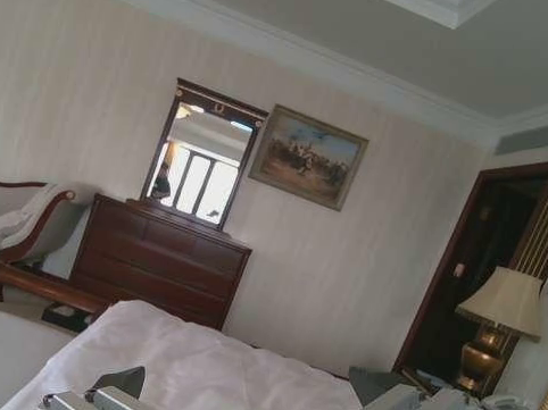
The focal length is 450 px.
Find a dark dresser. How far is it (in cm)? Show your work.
Position in the image: (142, 252)
Edges: (83, 237), (235, 288)
Size in the image = √((235 − 83)² + (288 − 237)²) = 160 px
Actual size ≈ 111.0 cm
Distance from the camera = focal length × actual size / size in the image = 450 × 111.0 / 160 = 312.2 cm
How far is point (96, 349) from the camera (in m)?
1.118
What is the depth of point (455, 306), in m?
3.514
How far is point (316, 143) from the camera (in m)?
3.495
